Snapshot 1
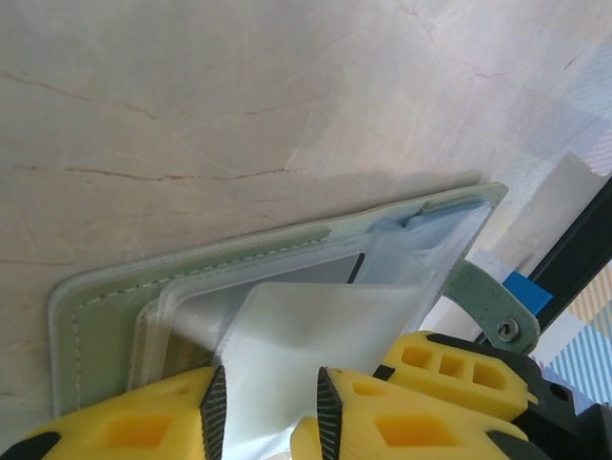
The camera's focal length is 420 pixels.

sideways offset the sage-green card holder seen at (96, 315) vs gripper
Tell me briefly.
That's 29 mm left.
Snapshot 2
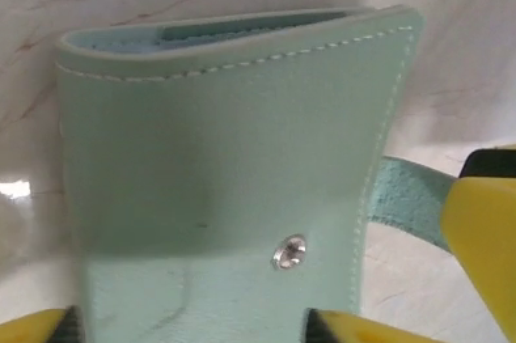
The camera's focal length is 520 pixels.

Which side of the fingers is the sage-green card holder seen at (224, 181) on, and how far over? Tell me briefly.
Looks like 6 mm right.
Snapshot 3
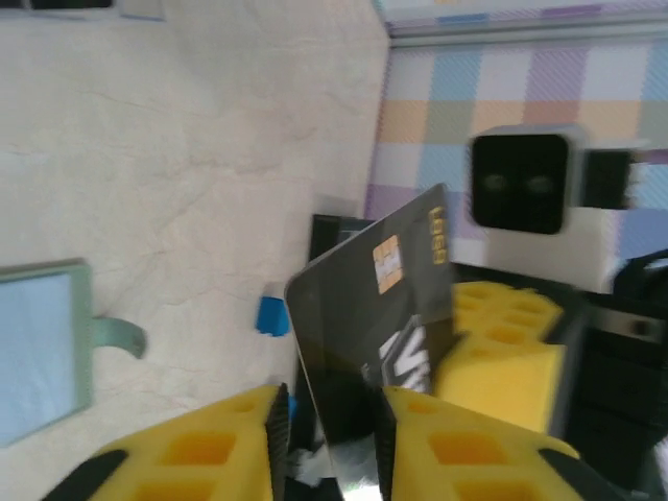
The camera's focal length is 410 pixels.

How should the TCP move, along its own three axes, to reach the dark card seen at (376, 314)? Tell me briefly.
11 mm right, 17 mm up and 13 mm forward from the fingertips.
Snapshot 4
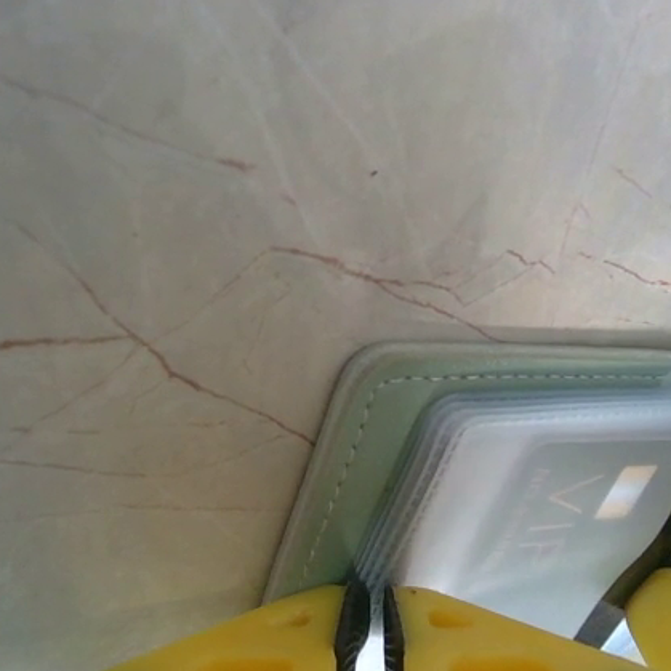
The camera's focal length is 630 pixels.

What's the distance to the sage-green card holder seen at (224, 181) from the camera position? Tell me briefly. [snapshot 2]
Approximately 94 mm.
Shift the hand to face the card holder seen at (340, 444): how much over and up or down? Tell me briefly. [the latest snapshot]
4 mm left and 34 mm up should do it.
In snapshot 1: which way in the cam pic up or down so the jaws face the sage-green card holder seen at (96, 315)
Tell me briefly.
Shift up, then it points at the sage-green card holder seen at (96, 315).
